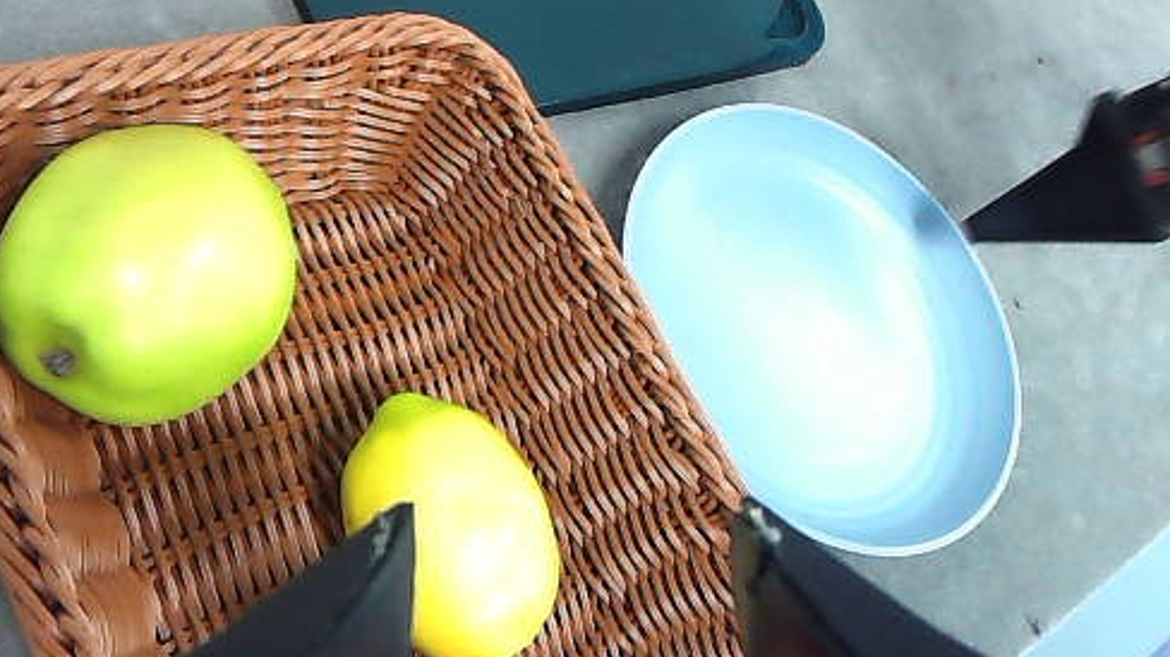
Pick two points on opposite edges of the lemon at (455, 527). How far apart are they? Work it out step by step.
True size: about 7.9 cm
Opposite edges: (381, 402), (524, 644)
Apparent size = sqrt((524 - 381)^2 + (644 - 402)^2) = 281 px
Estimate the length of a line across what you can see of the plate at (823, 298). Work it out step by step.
True size: about 20.3 cm
Opposite edges: (717, 111), (955, 538)
Apparent size = sqrt((955 - 717)^2 + (538 - 111)^2) = 489 px
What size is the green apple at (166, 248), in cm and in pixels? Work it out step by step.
True size: about 8.0 cm
Opposite edges: (32, 383), (255, 160)
Apparent size = sqrt((255 - 32)^2 + (383 - 160)^2) = 315 px
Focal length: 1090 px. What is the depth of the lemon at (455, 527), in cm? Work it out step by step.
Distance from the camera = focal length * true size / apparent size = 1090 * 7.9 / 281 = 30.6 cm
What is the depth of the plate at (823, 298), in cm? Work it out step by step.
Distance from the camera = focal length * true size / apparent size = 1090 * 20.3 / 489 = 45.2 cm
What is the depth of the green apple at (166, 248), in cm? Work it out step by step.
Distance from the camera = focal length * true size / apparent size = 1090 * 8.0 / 315 = 27.7 cm
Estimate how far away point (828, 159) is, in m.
0.510
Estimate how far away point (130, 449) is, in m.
0.314
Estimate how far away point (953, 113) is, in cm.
59.8
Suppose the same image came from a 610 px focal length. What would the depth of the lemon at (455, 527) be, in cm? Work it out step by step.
Distance from the camera = focal length * true size / apparent size = 610 * 7.9 / 281 = 17.1 cm
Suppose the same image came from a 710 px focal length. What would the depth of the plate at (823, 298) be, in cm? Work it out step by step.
Distance from the camera = focal length * true size / apparent size = 710 * 20.3 / 489 = 29.5 cm
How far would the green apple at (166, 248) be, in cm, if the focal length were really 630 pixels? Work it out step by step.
Distance from the camera = focal length * true size / apparent size = 630 * 8.0 / 315 = 16.0 cm
